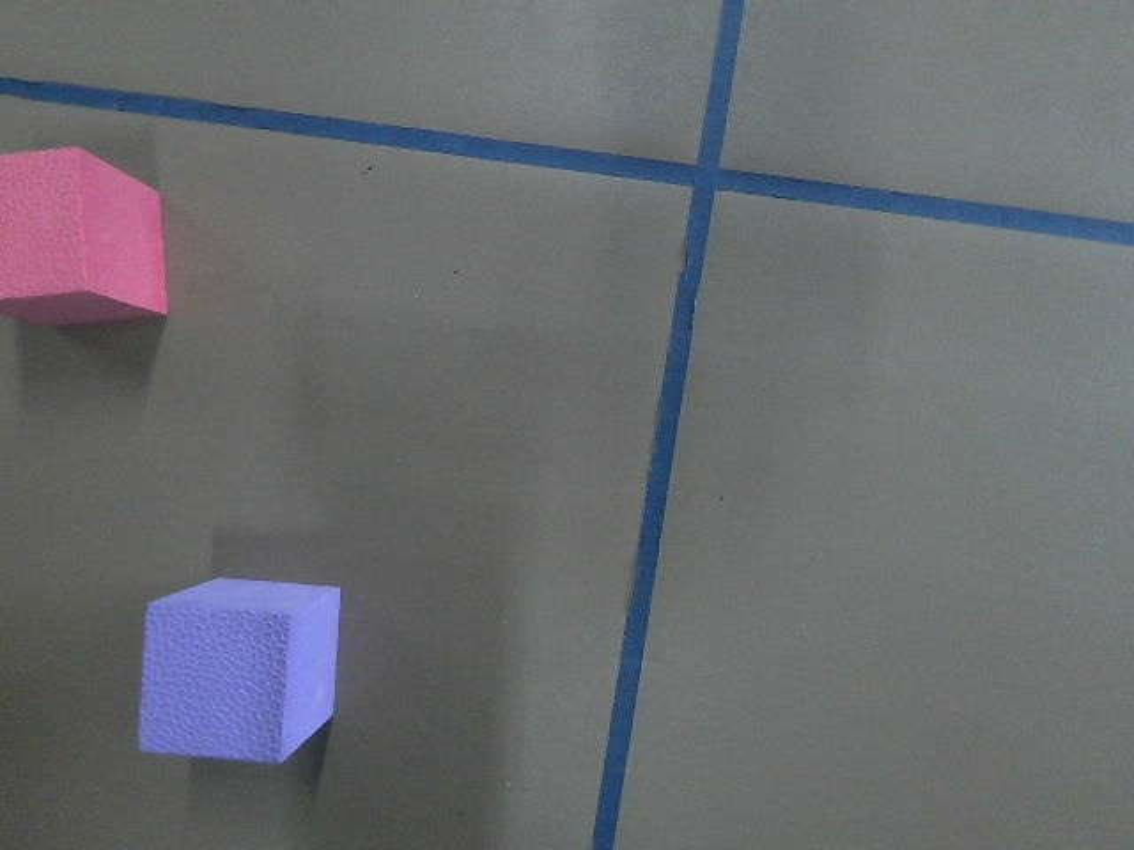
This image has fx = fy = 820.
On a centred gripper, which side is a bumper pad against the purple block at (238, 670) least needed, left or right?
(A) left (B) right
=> B
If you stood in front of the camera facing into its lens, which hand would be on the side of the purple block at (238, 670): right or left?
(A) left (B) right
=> B
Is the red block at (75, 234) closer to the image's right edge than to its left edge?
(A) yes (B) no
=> B
